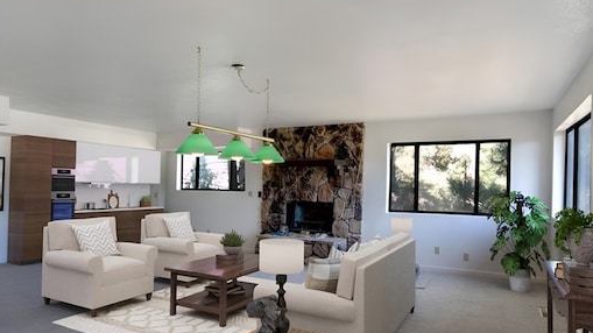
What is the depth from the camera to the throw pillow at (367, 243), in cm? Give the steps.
Edges: (357, 249), (381, 238)
Real size across the view ≈ 24.5 cm
Apparent size = √((381 - 357)² + (249 - 238)²) = 26 px
Focal length ≈ 400 px
Depth = focal length · real size / apparent size = 400 · 24.5 / 26 = 376.9 cm
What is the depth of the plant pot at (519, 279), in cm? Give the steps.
Edges: (520, 268), (520, 292)
Real size across the view ≈ 32.1 cm
Apparent size = 292 - 268 = 24 px
Depth = focal length · real size / apparent size = 400 · 32.1 / 24 = 535.0 cm
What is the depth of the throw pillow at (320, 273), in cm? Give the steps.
Edges: (306, 275), (339, 275)
Real size across the view ≈ 25.1 cm
Apparent size = 339 - 306 = 33 px
Depth = focal length · real size / apparent size = 400 · 25.1 / 33 = 304.2 cm
